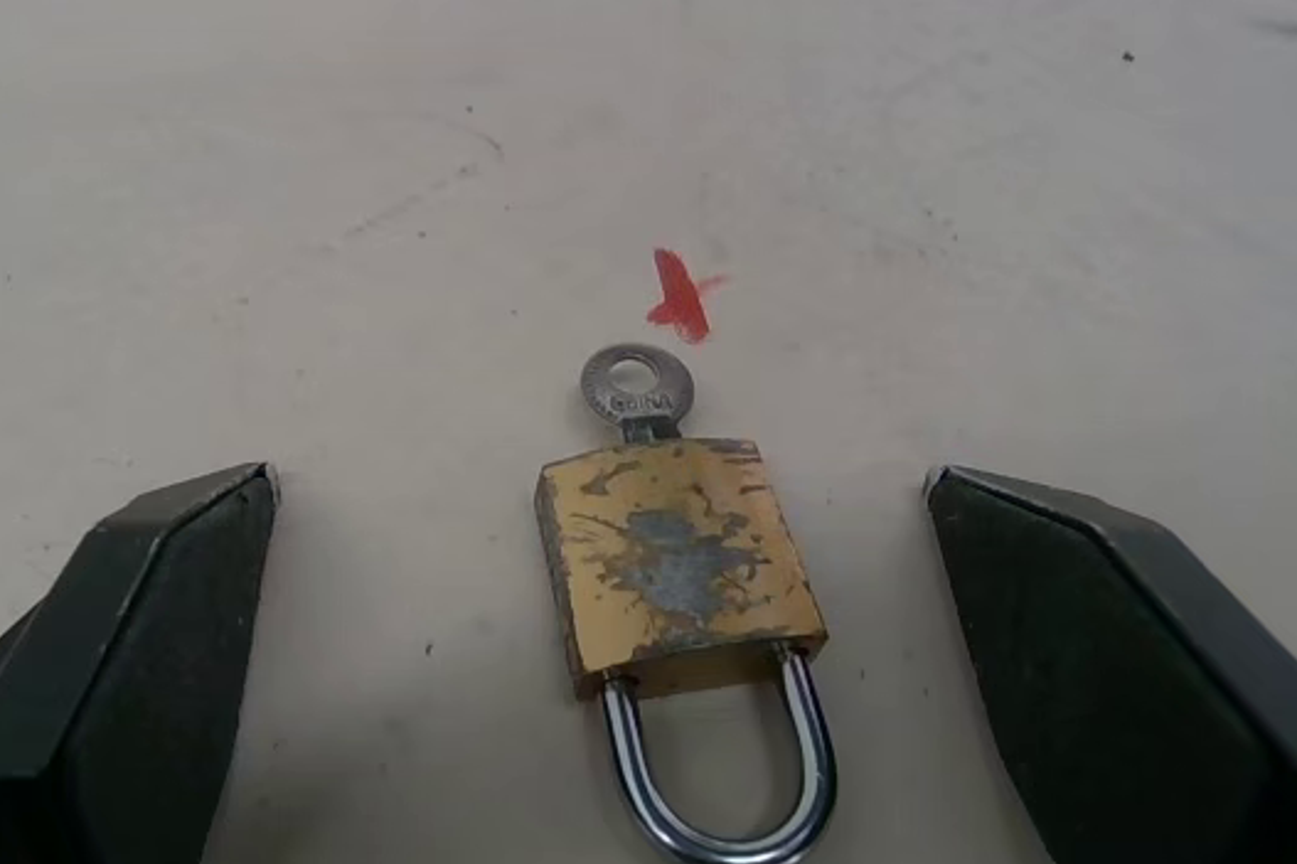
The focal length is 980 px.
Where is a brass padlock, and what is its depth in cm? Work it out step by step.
Position in the image: (680, 584)
Edge pixels: (566, 652), (804, 572)
Size in the image = sqrt((804 - 566)**2 + (652 - 572)**2) = 251 px
True size ~ 2.4 cm
Distance from the camera = focal length * true size / size in the image = 980 * 2.4 / 251 = 9.4 cm
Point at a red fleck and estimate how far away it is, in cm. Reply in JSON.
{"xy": [680, 311], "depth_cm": 12.2}
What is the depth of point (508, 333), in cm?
12.0
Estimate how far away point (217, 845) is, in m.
0.083
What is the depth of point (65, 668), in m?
0.065
